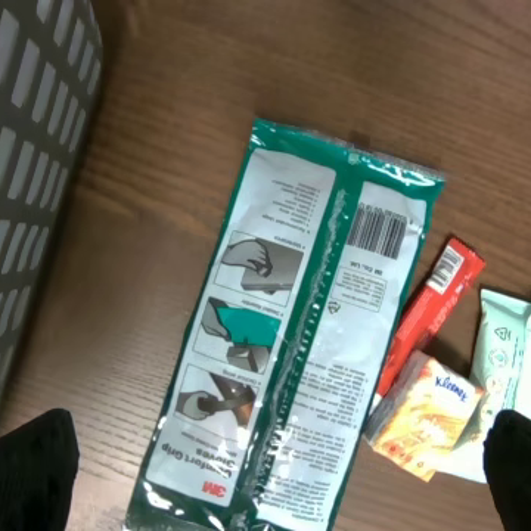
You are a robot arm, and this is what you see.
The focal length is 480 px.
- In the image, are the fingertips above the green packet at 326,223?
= no
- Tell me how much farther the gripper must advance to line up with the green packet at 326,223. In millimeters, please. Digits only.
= 234
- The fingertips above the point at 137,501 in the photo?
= yes
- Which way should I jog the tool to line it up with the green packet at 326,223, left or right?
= right
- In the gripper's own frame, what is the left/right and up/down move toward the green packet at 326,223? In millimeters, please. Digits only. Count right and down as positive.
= (32, 45)
